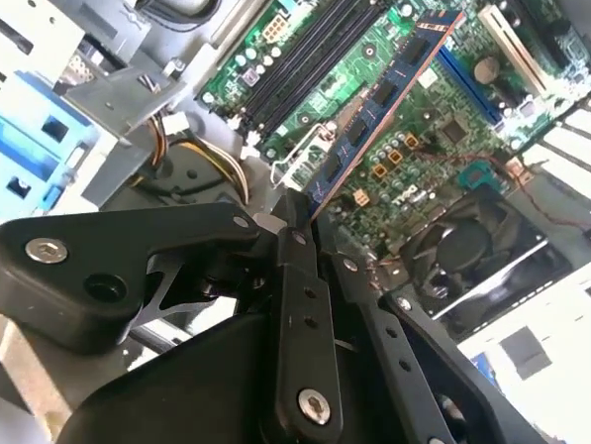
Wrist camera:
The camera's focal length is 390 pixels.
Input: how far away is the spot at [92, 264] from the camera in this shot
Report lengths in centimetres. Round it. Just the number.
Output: 7
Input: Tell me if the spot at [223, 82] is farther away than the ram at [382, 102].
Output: Yes
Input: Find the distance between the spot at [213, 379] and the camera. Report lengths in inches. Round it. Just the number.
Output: 3
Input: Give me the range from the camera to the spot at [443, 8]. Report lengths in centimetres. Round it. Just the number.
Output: 30
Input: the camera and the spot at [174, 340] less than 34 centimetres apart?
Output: Yes
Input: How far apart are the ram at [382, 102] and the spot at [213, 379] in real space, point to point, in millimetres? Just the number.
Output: 111
